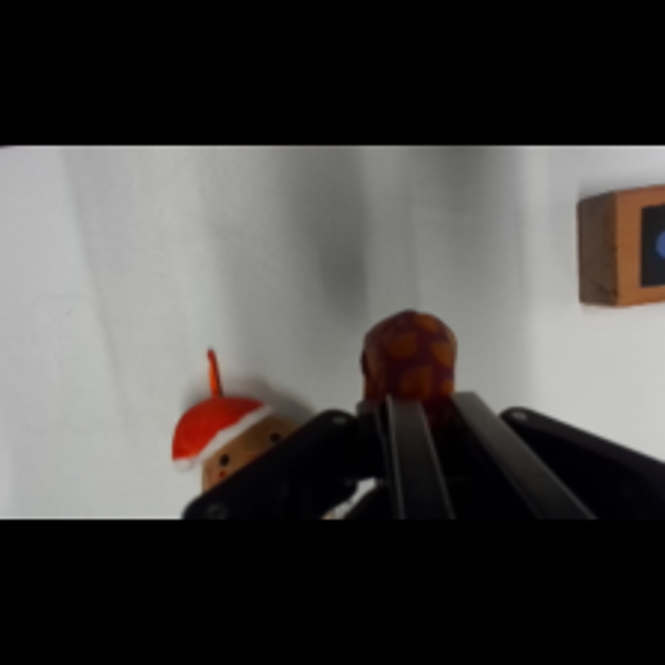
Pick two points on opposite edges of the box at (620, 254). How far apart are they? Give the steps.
Actual size ≈ 8.6 cm
Edges: (620, 191), (620, 307)
Size in the image = 307 - 191 = 116 px
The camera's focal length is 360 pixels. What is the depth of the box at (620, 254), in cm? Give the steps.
Depth = focal length × actual size / size in the image = 360 × 8.6 / 116 = 26.7 cm
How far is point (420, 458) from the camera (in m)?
0.086
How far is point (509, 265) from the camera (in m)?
0.307
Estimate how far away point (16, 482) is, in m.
0.310
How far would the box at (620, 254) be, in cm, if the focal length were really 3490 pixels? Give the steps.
Depth = focal length × actual size / size in the image = 3490 × 8.6 / 116 = 258.7 cm
